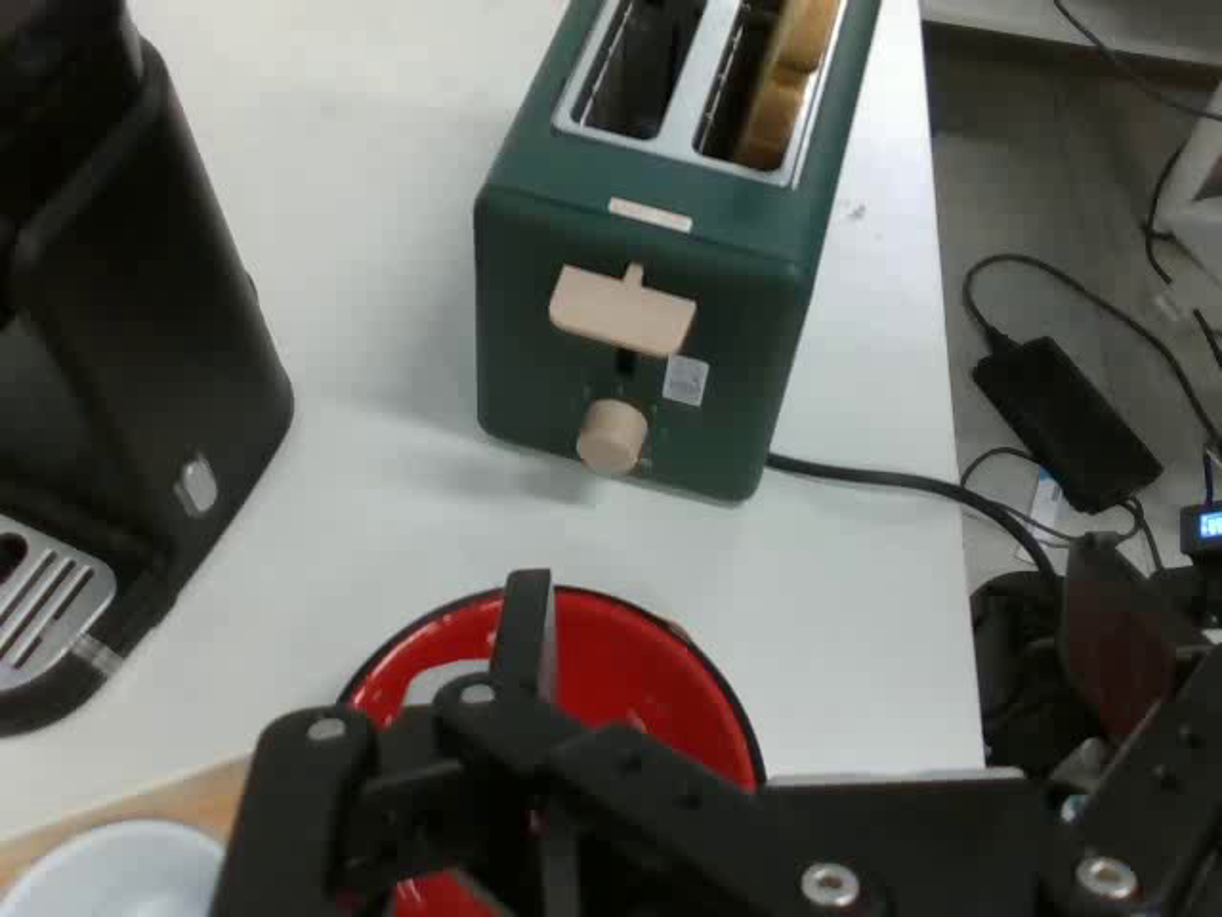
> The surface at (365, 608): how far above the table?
0.0 in
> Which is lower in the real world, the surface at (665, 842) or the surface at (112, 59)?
the surface at (112, 59)
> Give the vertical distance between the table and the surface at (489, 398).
1.5 in
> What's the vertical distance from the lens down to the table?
17.7 in
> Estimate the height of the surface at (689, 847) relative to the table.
13.7 in
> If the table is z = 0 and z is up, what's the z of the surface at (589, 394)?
2.5 in
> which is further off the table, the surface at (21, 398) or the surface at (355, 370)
the surface at (21, 398)
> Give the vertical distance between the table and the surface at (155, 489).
2.5 in
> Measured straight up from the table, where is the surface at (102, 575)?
0.9 in
